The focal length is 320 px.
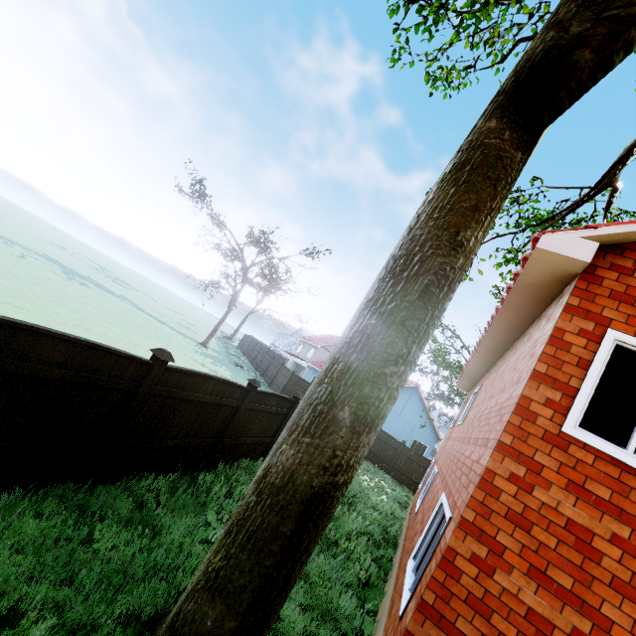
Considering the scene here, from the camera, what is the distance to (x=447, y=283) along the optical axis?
2.26 meters

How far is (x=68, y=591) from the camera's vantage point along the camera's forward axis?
11.5ft

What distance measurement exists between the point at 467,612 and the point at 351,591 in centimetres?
373

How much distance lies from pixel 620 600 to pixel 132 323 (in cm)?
2245

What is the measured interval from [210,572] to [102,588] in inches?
99.4

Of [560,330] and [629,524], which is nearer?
[629,524]

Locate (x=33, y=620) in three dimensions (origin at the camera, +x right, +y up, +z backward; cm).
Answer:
(-284, -302, -317)

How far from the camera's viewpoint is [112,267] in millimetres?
58688

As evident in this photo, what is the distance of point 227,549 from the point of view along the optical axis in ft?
7.39

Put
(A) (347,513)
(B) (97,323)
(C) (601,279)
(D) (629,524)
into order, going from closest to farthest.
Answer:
(D) (629,524) → (C) (601,279) → (A) (347,513) → (B) (97,323)

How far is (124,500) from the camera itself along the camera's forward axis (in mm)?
5348

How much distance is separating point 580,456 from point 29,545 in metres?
6.44

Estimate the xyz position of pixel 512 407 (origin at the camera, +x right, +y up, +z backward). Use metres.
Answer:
(2.47, -1.14, -4.04)

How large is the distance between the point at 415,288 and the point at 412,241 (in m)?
0.37

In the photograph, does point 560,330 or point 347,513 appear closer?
point 560,330

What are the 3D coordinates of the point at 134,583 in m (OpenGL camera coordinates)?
(-2.32, -3.37, -4.03)

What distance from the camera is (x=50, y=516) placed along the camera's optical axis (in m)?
4.29

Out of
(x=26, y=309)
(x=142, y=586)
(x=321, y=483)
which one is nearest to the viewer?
(x=321, y=483)

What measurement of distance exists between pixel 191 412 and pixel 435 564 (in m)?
4.89

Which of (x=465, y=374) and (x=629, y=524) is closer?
(x=629, y=524)

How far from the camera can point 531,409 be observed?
3.89 metres

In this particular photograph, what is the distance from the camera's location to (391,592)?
6188mm

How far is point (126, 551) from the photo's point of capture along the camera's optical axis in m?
4.30
